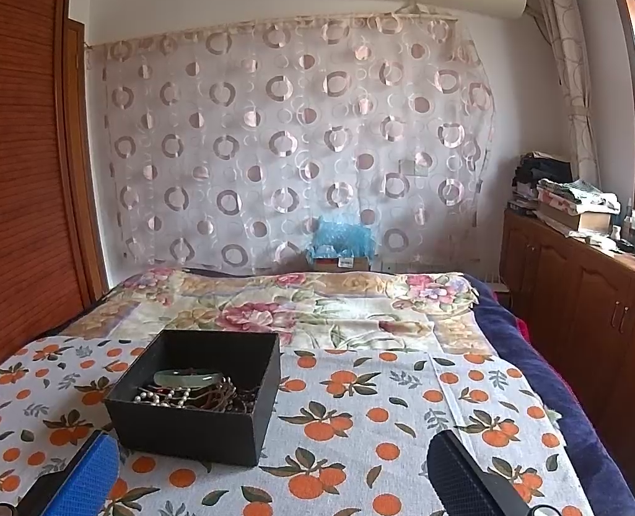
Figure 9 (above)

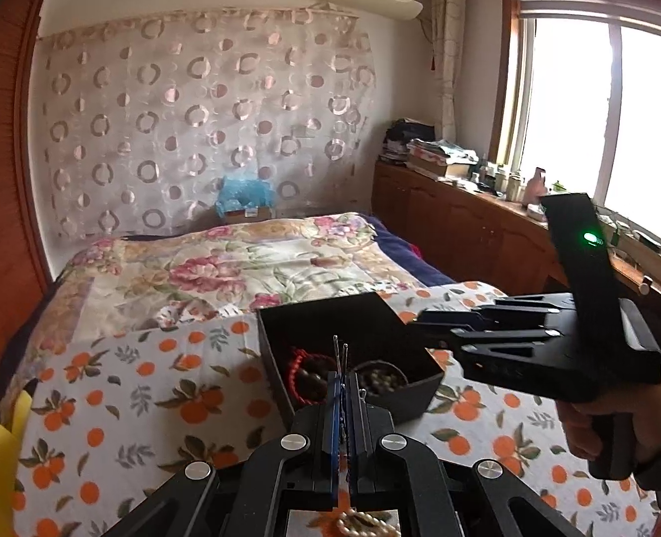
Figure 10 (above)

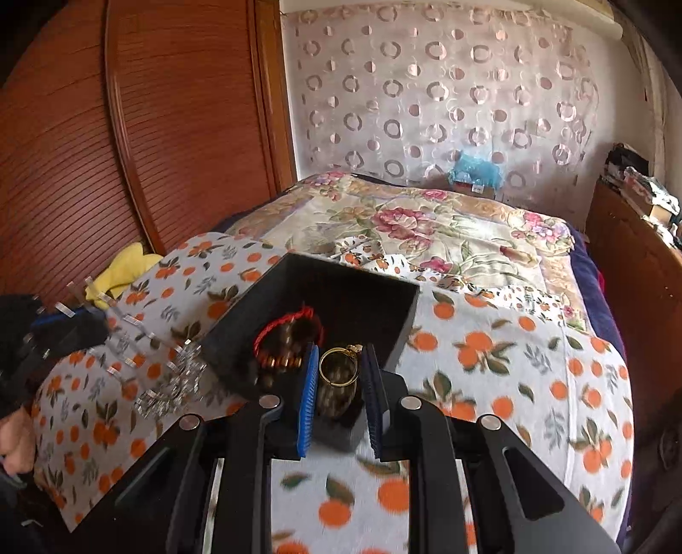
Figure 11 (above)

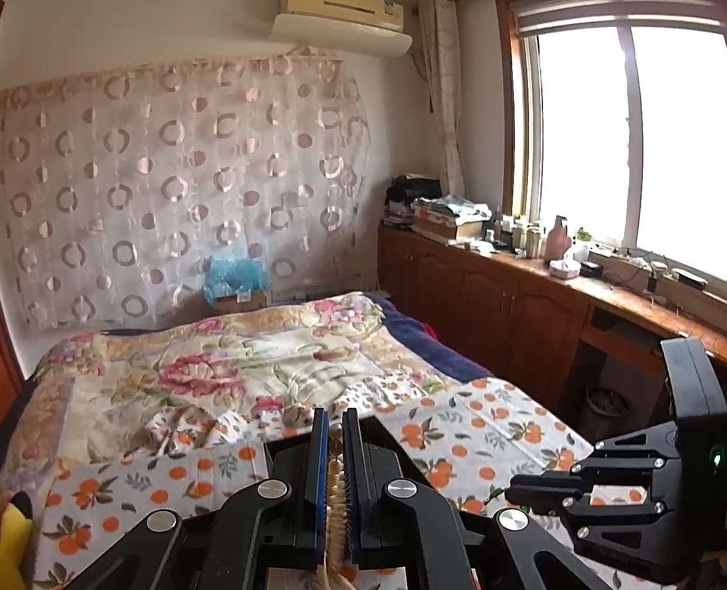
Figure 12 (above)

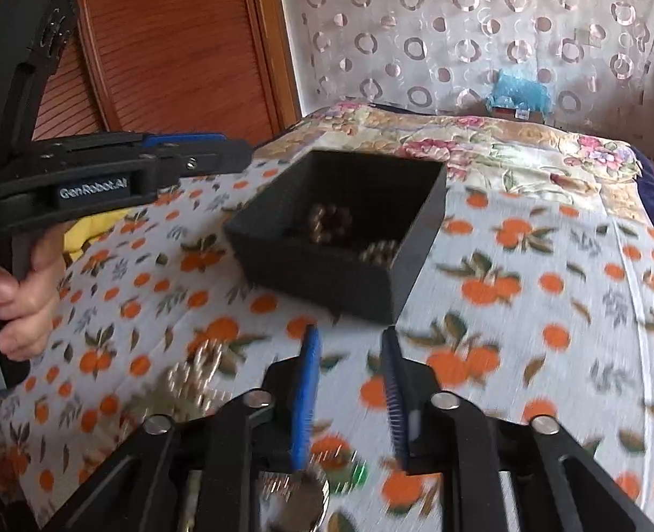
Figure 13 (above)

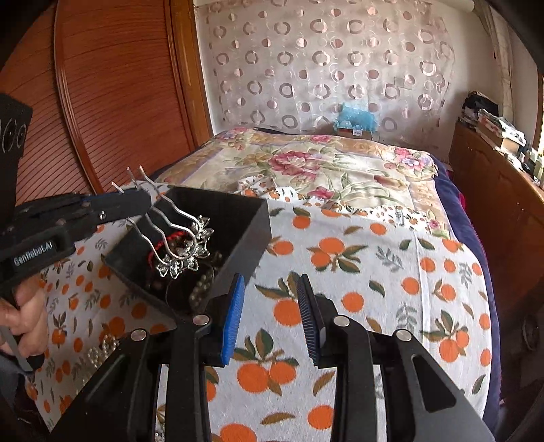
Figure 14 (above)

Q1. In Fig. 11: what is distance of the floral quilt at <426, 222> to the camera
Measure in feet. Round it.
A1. The depth of the floral quilt at <426, 222> is 3 ft.

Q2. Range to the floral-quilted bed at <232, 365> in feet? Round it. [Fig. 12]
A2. Looking through the camera, the floral-quilted bed at <232, 365> is about 4 ft away.

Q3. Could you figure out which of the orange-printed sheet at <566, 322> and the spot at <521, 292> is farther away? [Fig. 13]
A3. Measured from the camera, the farther of the orange-printed sheet at <566, 322> and the spot at <521, 292> is the spot at <521, 292>.

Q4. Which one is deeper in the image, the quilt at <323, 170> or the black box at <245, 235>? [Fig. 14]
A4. Given the black box at <245, 235> and the quilt at <323, 170>, the farther one from the lens is the quilt.

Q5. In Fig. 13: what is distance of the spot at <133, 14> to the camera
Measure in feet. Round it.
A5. The distance between the camera and the spot at <133, 14> comes out to 2 ft.

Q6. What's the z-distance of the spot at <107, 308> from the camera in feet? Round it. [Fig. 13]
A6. The spot at <107, 308> appears at a camera distance of 1 ft.

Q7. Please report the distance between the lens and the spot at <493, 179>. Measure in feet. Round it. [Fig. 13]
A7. The spot at <493, 179> has a depth from the camera of 3 ft.

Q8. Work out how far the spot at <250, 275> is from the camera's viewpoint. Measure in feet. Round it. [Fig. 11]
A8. The z-distance from the camera to the spot at <250, 275> is 1 ft.

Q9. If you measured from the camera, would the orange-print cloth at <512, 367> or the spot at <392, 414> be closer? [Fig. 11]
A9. Of the orange-print cloth at <512, 367> and the spot at <392, 414>, the one in front from the camera's view is the spot at <392, 414>.

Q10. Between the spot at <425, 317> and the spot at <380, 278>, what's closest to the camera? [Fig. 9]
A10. Of the spot at <380, 278> and the spot at <425, 317>, the one nearer the lens is the spot at <425, 317>.

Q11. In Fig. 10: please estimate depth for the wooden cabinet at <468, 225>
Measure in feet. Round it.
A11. The camera depth at the wooden cabinet at <468, 225> is 5 ft.

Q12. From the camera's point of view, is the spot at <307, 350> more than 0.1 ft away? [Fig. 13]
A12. yep

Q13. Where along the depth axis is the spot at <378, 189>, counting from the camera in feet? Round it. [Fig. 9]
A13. The spot at <378, 189> lies at roughly 7 ft from the camera.

